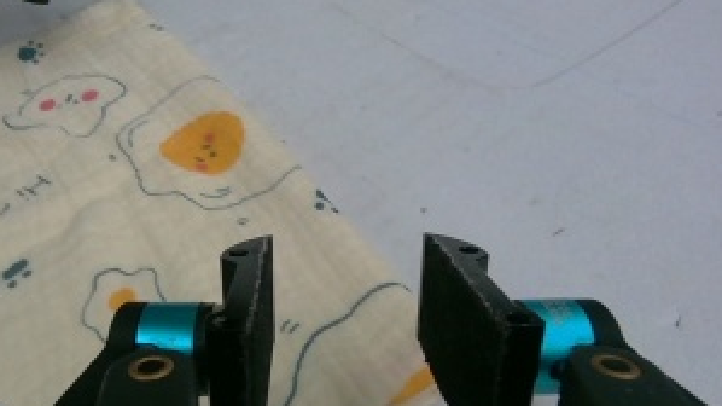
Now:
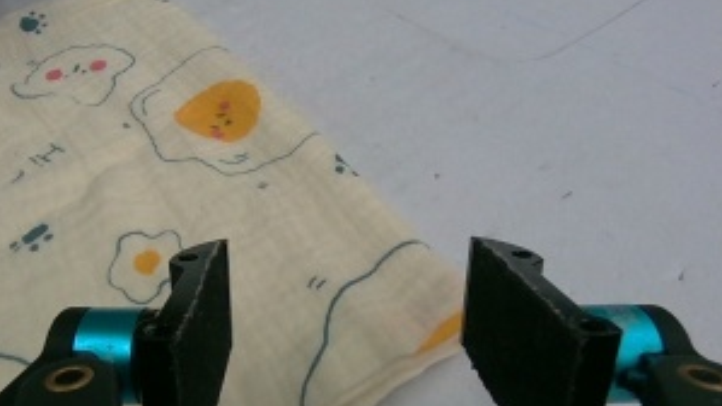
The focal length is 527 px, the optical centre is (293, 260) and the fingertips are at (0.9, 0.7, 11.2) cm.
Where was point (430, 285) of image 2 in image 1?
[406, 332]
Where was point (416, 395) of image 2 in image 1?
out of view
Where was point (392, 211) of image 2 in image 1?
[372, 250]
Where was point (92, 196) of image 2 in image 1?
[74, 231]
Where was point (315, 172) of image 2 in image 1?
[295, 208]
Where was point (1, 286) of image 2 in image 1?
out of view
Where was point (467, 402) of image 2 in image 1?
out of view
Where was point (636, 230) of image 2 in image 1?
[631, 271]
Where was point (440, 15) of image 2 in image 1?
[436, 41]
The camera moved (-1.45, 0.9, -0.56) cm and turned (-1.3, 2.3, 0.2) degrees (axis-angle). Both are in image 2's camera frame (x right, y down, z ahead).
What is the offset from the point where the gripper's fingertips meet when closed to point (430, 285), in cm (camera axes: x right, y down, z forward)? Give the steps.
Same point in image 1: (406, 332)
Lens distortion: small
With the camera's turn undone = (406, 332) rotated by (1.3, -2.3, -0.2) degrees = (384, 319)
Disparity in x = 384 − 430 = -46 px
Pixels from centre = 384 − 293 = 91 px
Depth = (focal length × move right − pixels from centre × move ahead) ÷ disparity = (527 × (-1.45) − 91 × (-0.56)) ÷ (-46) = (-764.15 − (-50.96)) ÷ (-46) = -713.19 ÷ (-46) = 15.5 cm
Right of the camera = (x − centre x) × depth ÷ focal length = (430 − 293) × 15.5 ÷ 527 = 4.0 cm
Down from the camera = (y − centre y) × depth ÷ focal length = (285 − 260) × 15.5 ÷ 527 = 0.7 cm
Offset = (right, down, depth) − fingertips = (4.0, 0.7, 15.5) − (0.9, 0.7, 11.2) = (3.1, 0.0, 4.3) cm
Would the fingertips close on that exact spot? no
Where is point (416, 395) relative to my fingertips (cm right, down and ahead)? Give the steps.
Same point in image 1: out of view, so can't triangulate
Estimated depth ≈ 14.3 cm
Right of the camera = (x − centre x) × depth ÷ focal length = (416 − 293) × 14.3 ÷ 527 = 3.3 cm
Down from the camera = (y − centre y) × depth ÷ focal length = (395 − 260) × 14.3 ÷ 527 = 3.7 cm
Offset = (right, down, depth) − fingertips = (3.3, 3.7, 14.3) − (0.9, 0.7, 11.2) = (2.4, 3.0, 3.1) cm
Would the fingertips close on that exact spot? no
